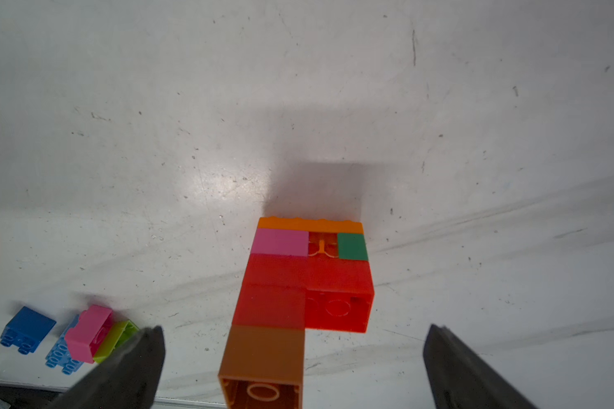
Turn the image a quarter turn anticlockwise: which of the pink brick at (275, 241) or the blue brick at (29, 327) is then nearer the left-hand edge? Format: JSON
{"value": "the pink brick"}
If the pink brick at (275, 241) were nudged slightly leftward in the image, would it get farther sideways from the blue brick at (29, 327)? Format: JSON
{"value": "no"}
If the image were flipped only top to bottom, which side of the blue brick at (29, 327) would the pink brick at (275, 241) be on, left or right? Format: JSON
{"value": "right"}
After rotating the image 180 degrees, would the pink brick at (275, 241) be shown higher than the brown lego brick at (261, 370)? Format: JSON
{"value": "no"}
